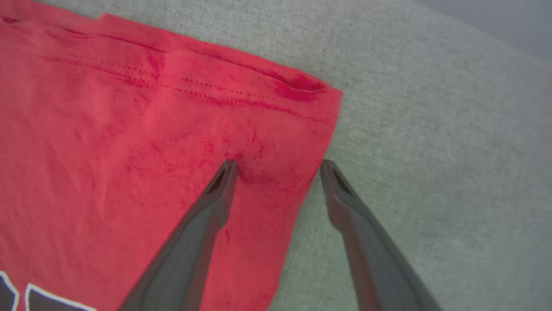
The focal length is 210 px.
The scene depth at the point at (380, 46) is 13 centimeters.
In camera coordinates, the point at (412, 77) has a depth of 13 centimeters.
The depth of the point at (383, 30) is 13 centimeters.
Between the point at (380, 46) and the point at (412, 77), the distance is 3 centimeters.
The camera is separated from the point at (128, 271) by 12 centimeters.
Seen from the camera, the point at (153, 16) lies at a depth of 12 centimeters.
From where the picture was taken, the point at (81, 156) is about 12 centimeters away.
A string stretched from the point at (153, 16) to the point at (128, 271) would measure 15 centimeters.
